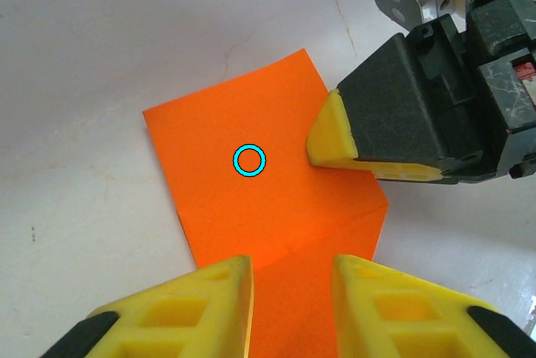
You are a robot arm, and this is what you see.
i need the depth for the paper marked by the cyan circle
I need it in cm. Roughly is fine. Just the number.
19
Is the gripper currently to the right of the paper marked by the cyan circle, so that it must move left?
yes
